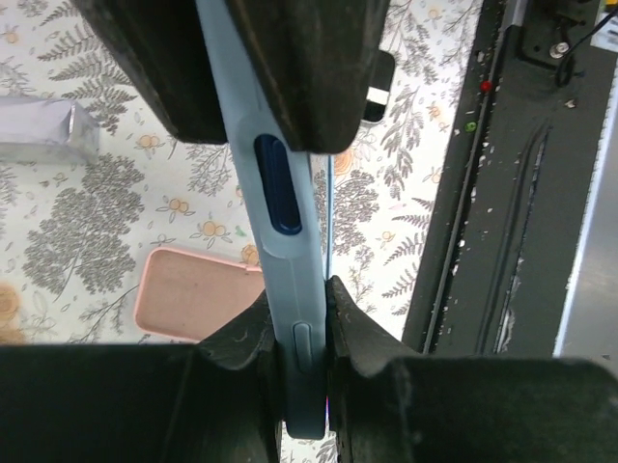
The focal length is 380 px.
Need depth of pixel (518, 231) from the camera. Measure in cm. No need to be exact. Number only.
37
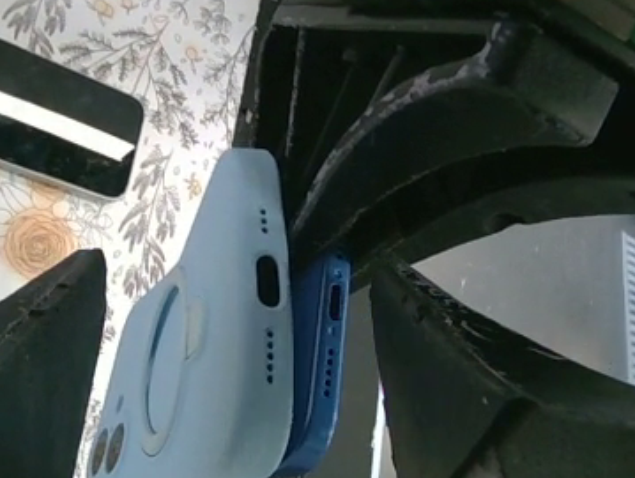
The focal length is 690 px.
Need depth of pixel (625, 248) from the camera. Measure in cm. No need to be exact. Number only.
79
